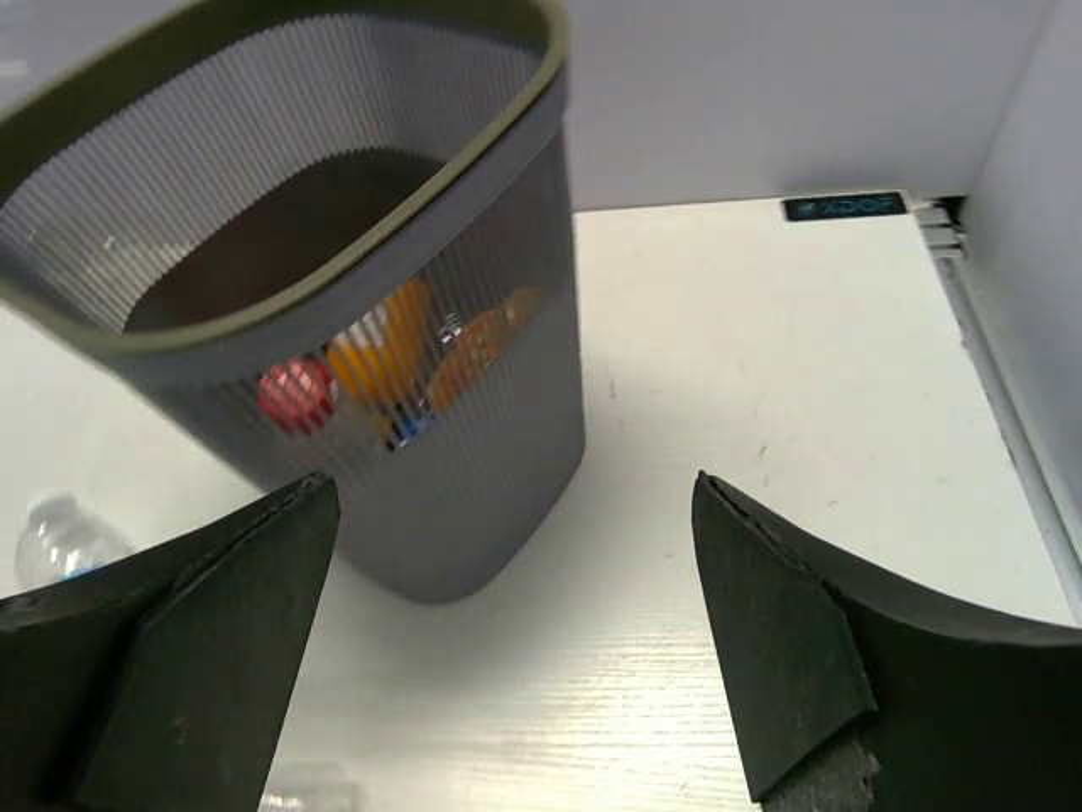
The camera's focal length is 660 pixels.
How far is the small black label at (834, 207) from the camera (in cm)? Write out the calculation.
True span ≈ 10.7 cm
Endpoints: (785, 211), (903, 202)
Apparent span = √((903 - 785)² + (211 - 202)²) = 118 px
Distance = focal length × true span / apparent span = 660 × 10.7 / 118 = 59.8 cm
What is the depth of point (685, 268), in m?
0.609
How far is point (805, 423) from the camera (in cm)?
49.5
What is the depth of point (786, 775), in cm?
9.4
